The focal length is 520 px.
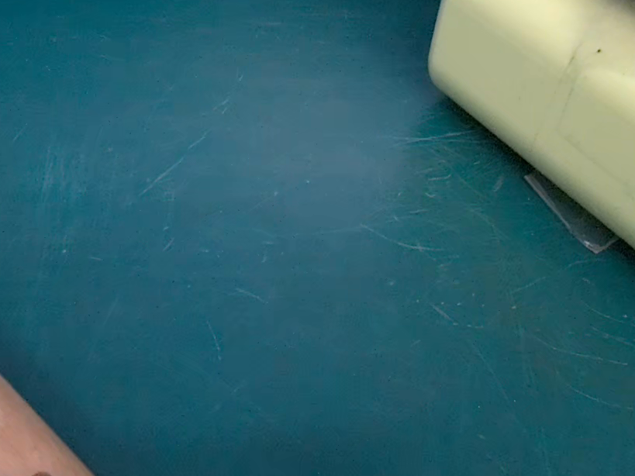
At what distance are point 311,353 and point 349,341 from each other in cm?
1.4

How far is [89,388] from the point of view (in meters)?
0.17

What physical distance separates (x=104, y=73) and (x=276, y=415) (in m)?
0.19

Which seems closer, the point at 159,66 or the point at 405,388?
the point at 405,388

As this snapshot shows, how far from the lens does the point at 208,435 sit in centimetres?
16.1

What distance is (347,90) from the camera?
26.6cm

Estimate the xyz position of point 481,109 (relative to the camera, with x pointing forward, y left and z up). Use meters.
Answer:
(0.233, -0.073, 0.053)

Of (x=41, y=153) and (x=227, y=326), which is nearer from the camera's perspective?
(x=227, y=326)

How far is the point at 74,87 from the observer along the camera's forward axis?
0.26m

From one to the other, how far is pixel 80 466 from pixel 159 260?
7.7 cm

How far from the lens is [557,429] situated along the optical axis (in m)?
0.17

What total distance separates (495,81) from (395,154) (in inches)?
2.00

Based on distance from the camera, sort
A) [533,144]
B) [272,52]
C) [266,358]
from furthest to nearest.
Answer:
[272,52] > [533,144] > [266,358]

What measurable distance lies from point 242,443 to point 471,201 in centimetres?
13.3

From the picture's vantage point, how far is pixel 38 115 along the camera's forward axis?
0.798 ft

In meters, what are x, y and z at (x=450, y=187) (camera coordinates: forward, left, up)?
(0.229, -0.058, 0.020)

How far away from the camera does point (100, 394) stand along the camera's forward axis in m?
0.17

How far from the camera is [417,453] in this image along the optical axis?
0.530 feet

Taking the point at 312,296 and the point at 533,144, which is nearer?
the point at 312,296

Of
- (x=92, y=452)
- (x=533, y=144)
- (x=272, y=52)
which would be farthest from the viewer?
(x=272, y=52)

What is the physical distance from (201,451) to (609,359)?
0.467 feet

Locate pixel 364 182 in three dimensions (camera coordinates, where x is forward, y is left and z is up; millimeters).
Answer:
(228, -20, 22)

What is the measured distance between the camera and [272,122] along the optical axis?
24.8cm
